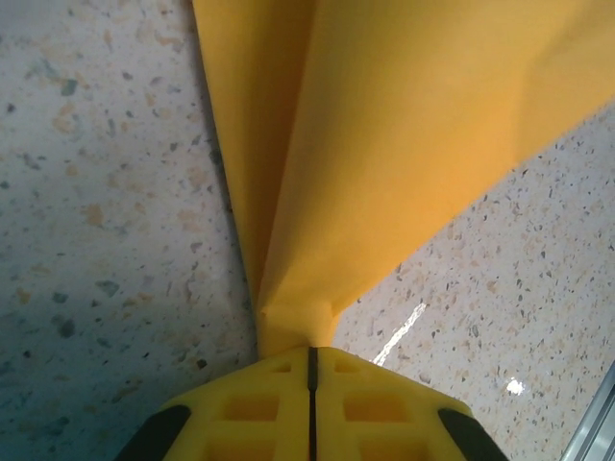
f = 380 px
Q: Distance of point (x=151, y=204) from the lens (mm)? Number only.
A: 73
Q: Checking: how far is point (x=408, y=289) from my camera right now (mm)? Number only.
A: 112
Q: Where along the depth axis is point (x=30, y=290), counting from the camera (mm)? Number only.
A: 64
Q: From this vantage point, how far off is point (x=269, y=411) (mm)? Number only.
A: 69
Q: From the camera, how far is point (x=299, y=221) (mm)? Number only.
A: 75
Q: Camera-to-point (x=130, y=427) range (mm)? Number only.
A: 75
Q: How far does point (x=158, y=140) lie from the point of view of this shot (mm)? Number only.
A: 72
